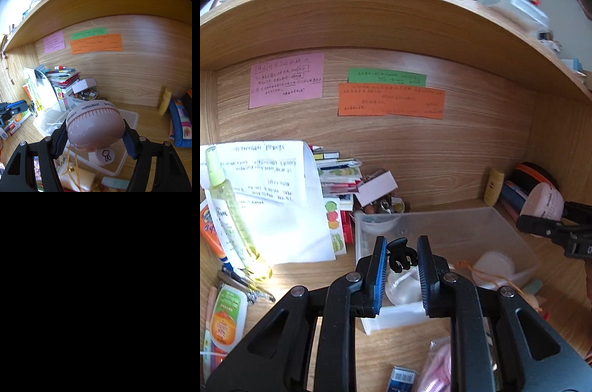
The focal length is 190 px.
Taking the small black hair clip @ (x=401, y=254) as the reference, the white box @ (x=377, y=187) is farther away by 197 millimetres.
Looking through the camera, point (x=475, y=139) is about 405 millimetres away.
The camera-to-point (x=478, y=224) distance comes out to 340 millimetres.
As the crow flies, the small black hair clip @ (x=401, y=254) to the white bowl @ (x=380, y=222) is 185 millimetres.
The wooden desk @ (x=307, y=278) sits 253 millimetres from the camera.
